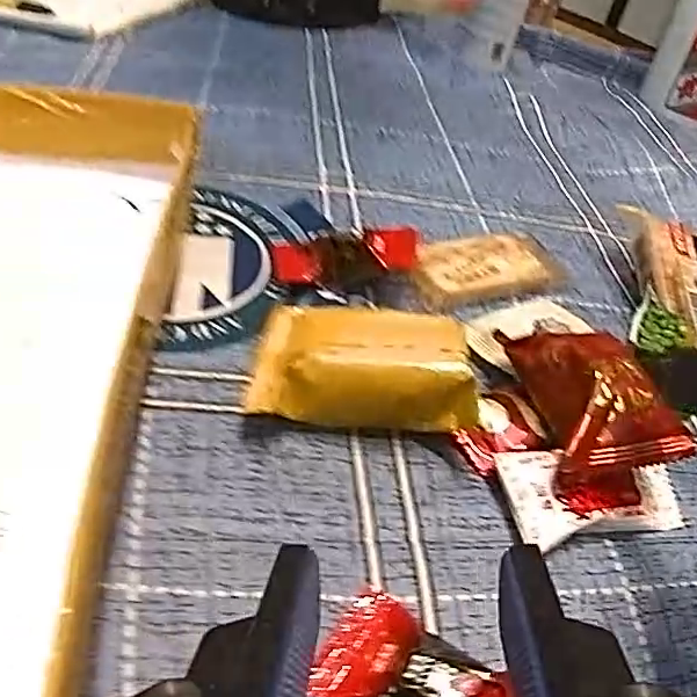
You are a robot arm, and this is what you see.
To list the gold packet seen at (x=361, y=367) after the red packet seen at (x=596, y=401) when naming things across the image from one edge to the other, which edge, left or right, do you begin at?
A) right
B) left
A

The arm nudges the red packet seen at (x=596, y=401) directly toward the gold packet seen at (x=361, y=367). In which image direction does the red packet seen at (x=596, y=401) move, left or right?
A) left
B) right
A

